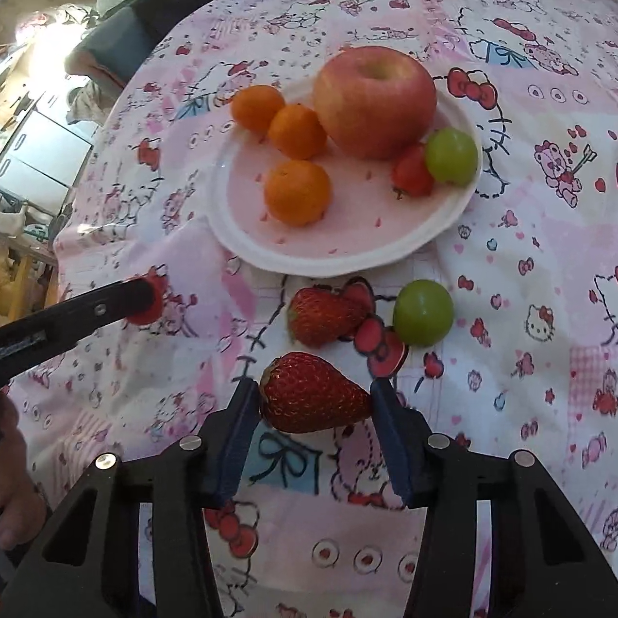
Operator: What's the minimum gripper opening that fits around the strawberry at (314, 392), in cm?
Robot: about 3.7 cm
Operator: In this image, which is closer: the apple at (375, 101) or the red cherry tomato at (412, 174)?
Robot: the apple
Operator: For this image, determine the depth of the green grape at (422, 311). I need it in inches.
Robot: about 5.2 in
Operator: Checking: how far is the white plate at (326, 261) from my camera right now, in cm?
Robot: about 16.3 cm
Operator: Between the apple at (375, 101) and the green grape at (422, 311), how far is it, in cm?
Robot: about 11.8 cm
